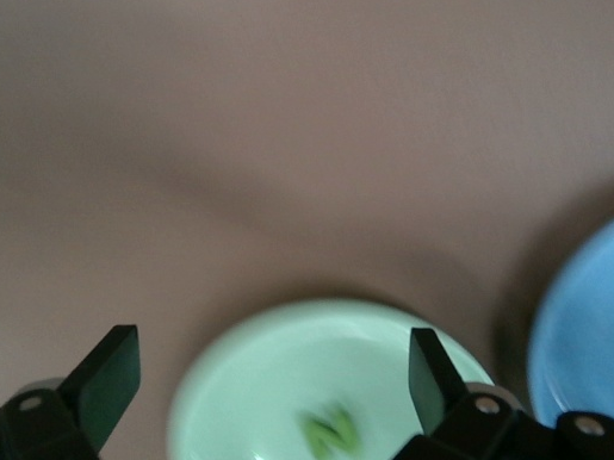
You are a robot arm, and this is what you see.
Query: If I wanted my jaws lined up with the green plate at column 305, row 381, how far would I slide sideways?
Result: Right 0.012 m.
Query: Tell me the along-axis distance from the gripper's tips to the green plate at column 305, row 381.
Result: 0.114 m.
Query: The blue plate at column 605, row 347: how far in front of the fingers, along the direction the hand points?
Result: 0.102 m.
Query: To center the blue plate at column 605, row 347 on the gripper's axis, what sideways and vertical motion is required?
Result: Right 0.188 m, down 0.046 m.
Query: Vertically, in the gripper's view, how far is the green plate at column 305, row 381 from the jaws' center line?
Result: Down 0.073 m.
